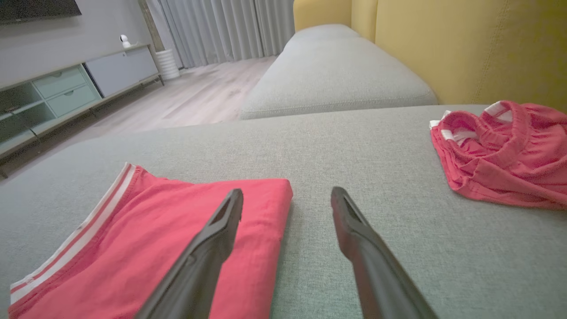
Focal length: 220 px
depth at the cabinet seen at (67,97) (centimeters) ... 168.0
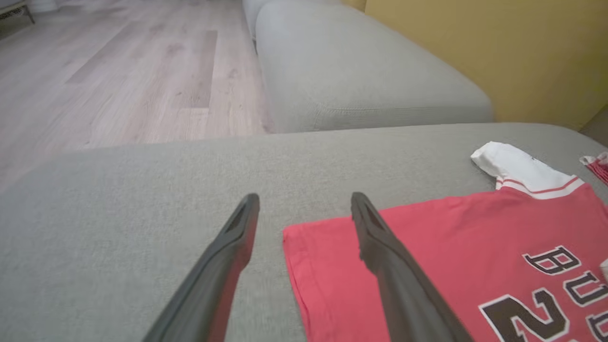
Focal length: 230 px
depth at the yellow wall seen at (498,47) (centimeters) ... 62.3
